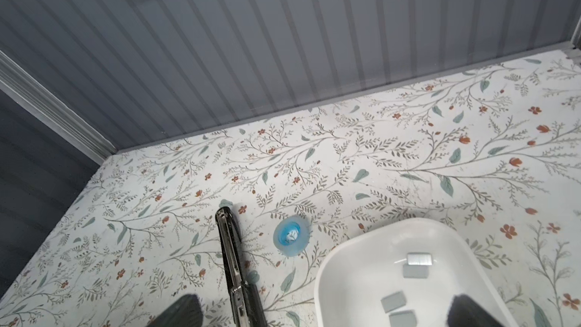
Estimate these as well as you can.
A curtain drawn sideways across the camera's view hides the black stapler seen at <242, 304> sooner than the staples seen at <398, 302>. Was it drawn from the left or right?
Left
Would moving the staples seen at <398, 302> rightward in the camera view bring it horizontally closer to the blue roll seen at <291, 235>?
No
